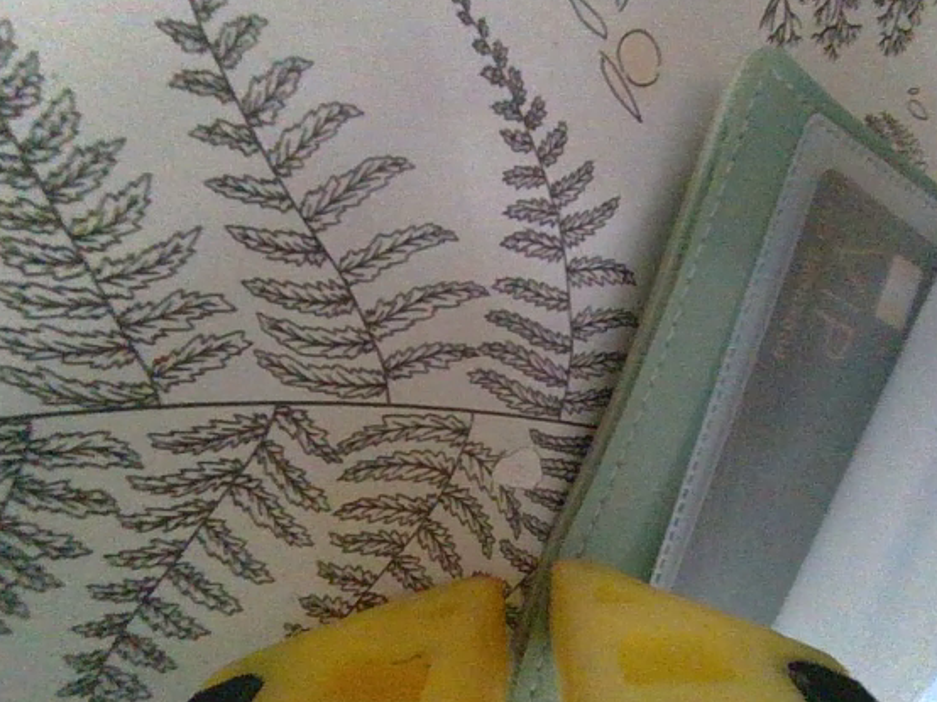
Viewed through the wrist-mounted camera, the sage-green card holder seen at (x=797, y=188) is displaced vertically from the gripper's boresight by 5.2 cm up.
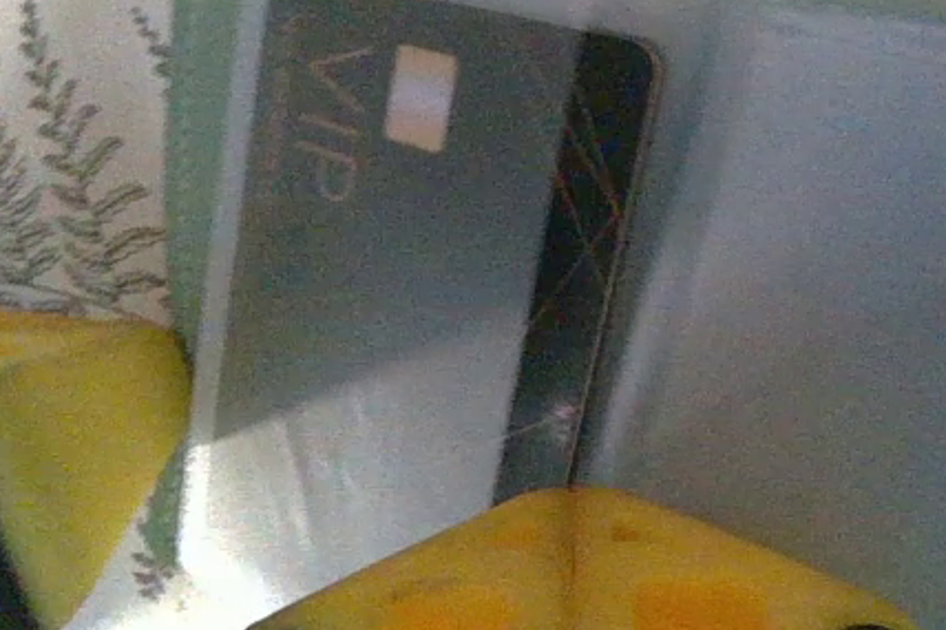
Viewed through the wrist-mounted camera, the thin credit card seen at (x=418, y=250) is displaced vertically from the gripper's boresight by 2.2 cm up.
